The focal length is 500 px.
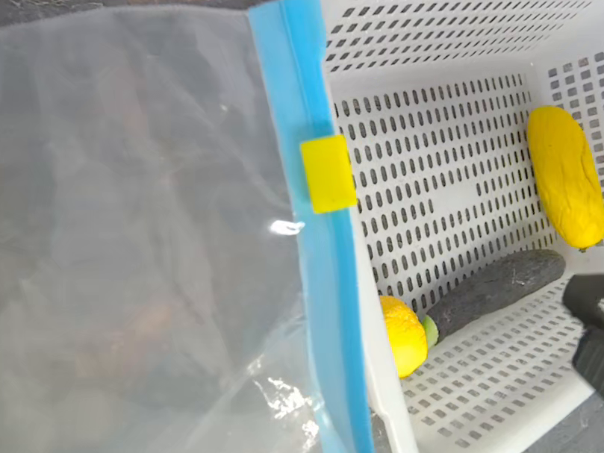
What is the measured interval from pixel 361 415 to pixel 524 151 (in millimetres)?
417

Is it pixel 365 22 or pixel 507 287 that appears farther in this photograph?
pixel 507 287

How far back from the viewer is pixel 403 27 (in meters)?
0.312

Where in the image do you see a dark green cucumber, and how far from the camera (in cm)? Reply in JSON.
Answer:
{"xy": [495, 297], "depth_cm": 37.4}

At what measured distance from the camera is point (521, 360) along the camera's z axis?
34.3cm

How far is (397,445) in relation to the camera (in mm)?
236

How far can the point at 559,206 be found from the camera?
1.379 ft

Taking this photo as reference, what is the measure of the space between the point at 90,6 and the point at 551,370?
1.148ft

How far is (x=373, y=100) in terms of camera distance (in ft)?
1.202

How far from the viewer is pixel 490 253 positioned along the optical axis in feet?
1.372

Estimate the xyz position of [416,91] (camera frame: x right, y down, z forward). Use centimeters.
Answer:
(9.1, -9.8, 38.7)

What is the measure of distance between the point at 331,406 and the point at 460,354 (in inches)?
11.58

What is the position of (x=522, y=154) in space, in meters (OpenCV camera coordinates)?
(0.207, -0.062, 0.446)

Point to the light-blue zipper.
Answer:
[312, 129]

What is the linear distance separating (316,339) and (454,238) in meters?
0.324

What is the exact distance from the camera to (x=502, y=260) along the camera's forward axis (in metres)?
0.395

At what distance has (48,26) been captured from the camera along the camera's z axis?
0.279 m

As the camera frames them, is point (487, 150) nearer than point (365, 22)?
No
